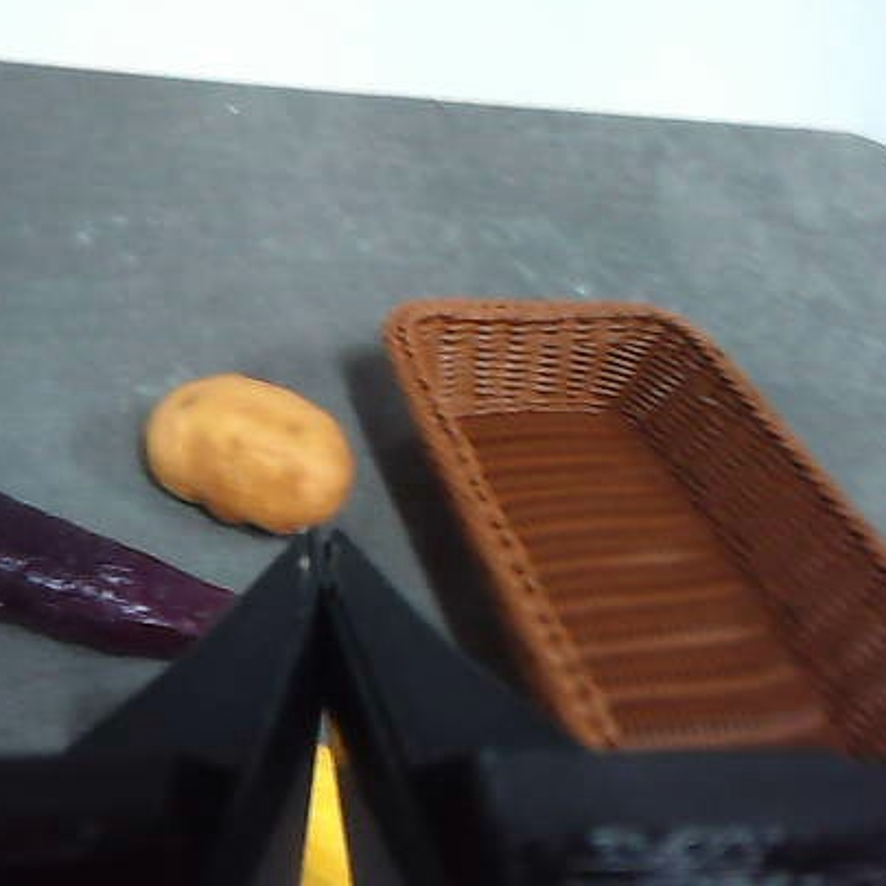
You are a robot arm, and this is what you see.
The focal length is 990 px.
For a straight-on approach to the eggplant, what lateral and vertical repositioning does the gripper need first, in mm? Positive means left and up.
Answer: [105, -124]
Please find the distance between the potato and the gripper's fingertips. In mm, please.
Answer: 278
How far is the basket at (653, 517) displaced sideways from the gripper fingers, in mm? Use signs: + is left.
Answer: -168
what depth is the basket at
In mm, please.
Answer: 504
How far is the eggplant from where the picture was taken, in mm?
Answer: 361
